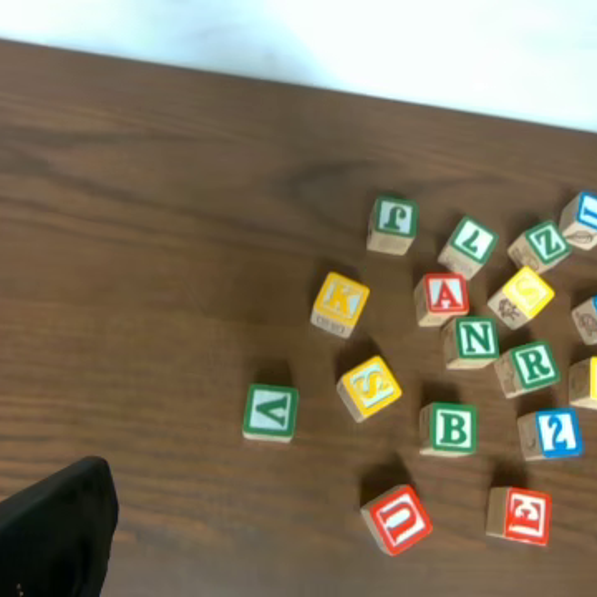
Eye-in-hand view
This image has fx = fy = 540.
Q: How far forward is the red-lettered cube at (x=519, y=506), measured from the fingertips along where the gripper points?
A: Approx. 17.3 cm
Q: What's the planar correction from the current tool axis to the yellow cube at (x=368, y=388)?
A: Left by 0.1 cm and down by 13.0 cm
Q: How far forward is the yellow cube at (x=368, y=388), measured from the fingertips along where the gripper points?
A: Approx. 21.3 cm
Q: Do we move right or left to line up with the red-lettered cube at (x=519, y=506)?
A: Right
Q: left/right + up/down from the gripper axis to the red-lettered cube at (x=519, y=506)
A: Right by 9.3 cm and down by 19.1 cm
